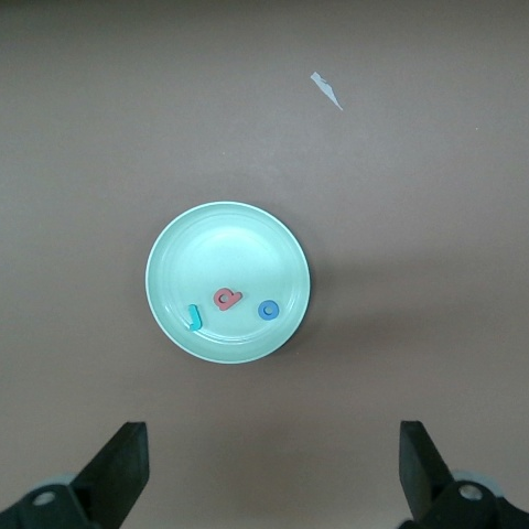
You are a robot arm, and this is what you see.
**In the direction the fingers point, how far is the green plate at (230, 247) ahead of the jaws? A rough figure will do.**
37 centimeters

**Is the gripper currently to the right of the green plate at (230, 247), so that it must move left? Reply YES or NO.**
YES

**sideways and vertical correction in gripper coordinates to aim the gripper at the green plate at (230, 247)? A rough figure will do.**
left 8 centimeters / up 6 centimeters

